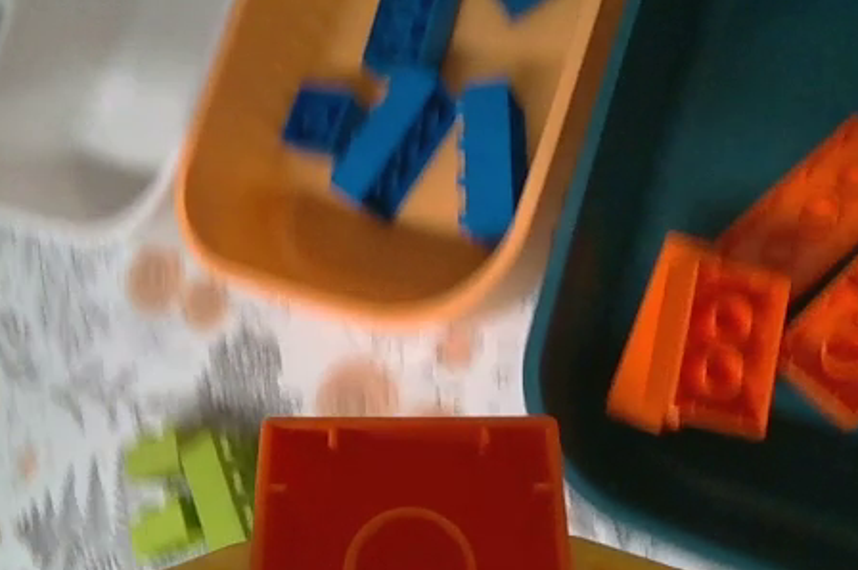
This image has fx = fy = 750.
To guard the orange brick near (x=701, y=352) against a sideways collision with the small green lego near (x=169, y=528), on which side of the orange brick near (x=701, y=352) should a bumper go, left or right?
A: right
B: left
B: left
In a left-to-right scan of the image, is the orange brick near (x=701, y=352) met after or before the midpoint?
A: before
B: after
B: after
